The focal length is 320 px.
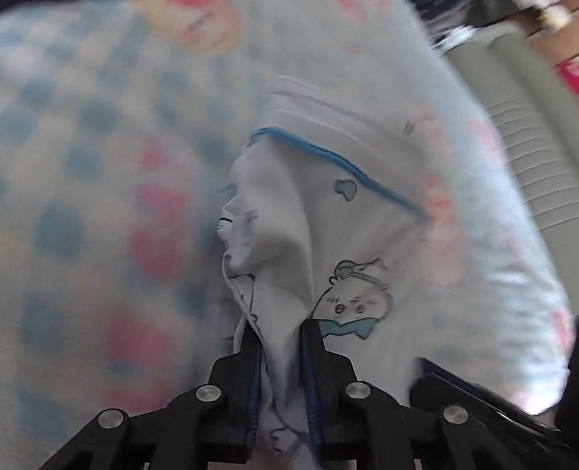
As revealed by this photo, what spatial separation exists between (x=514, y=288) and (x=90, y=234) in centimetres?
56.9

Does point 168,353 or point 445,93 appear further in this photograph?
point 445,93

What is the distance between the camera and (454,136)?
0.625m

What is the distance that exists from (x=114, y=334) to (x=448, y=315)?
0.271 m

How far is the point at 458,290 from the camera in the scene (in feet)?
0.996

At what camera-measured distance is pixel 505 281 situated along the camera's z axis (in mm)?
440

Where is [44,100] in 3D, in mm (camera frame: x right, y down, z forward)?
(-89, -51, 85)

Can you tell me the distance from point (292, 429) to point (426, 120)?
61.7 centimetres

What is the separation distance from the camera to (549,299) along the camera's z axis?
1.662 feet

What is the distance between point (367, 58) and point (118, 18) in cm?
43.1

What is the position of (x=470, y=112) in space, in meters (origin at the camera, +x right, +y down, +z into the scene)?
(0.493, -0.339, 0.731)

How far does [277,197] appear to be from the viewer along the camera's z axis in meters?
0.129

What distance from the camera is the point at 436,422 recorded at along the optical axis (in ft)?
0.211

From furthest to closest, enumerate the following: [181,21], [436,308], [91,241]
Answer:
[436,308] > [181,21] > [91,241]

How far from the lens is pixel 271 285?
0.386ft

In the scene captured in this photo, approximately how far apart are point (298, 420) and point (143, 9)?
0.801 ft

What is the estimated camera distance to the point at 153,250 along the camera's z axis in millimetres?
102

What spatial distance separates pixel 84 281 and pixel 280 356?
0.069 meters

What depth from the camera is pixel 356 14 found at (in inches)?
24.24

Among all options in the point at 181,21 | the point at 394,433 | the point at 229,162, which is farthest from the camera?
the point at 181,21

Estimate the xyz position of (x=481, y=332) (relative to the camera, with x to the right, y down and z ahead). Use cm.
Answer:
(21.4, 10.5, 29.7)

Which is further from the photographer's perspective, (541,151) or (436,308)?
(541,151)

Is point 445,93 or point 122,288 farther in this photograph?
point 445,93
